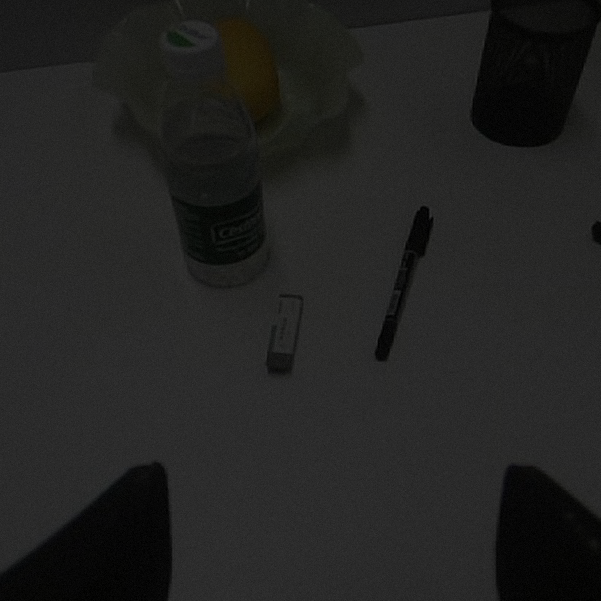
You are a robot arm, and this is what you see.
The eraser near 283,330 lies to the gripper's left.
